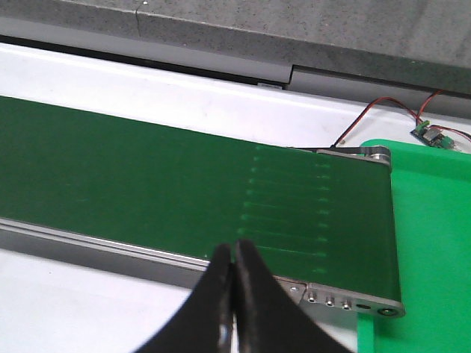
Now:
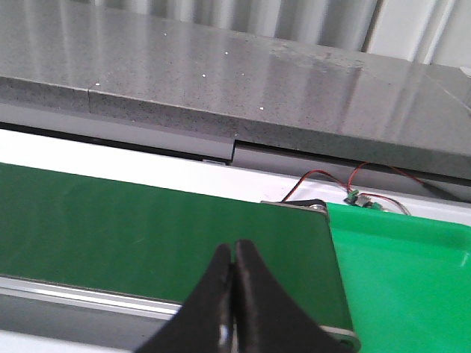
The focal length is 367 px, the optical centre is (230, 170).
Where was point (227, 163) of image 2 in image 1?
[284, 87]
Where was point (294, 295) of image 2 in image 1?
[346, 260]
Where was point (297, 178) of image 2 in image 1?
[362, 106]
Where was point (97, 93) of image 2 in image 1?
[146, 15]
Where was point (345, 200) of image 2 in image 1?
[412, 132]
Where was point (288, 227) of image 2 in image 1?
[345, 181]
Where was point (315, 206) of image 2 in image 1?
[377, 155]
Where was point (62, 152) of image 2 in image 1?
[117, 79]
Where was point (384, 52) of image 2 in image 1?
out of view
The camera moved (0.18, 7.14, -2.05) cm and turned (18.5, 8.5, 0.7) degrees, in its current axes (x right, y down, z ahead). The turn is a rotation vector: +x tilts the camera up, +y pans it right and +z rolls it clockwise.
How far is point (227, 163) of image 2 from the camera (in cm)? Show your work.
Match in image 1: (284, 87)
Lens distortion: small
With the camera's turn undone = (284, 87) rotated by (-18.5, -8.5, -0.7) degrees = (228, 207)
Parallax in y = 207 - 163 = 44 px
Pixels from centre = 207 - 170 = 37 px
Depth = (focal length * move down - pixels from centre * move ahead) / parallax = (367 * 7.14 - 37 * (-2.05)) / 44 = (2620.38 - (-75.85)) / 44 = 2696.23 / 44 = 61.3 cm
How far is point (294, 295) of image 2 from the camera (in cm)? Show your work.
Match in image 1: (346, 260)
Lens distortion: small
With the camera's turn undone = (346, 260) rotated by (-18.5, -8.5, -0.7) degrees = (302, 394)
Parallax in y = 394 - 295 = 99 px
Pixels from centre = 394 - 170 = 224 px
Depth = (focal length * move down - pixels from centre * move ahead) / parallax = (367 * 7.14 - 224 * (-2.05)) / 99 = (2620.38 - (-459.2)) / 99 = 3079.58 / 99 = 31.1 cm
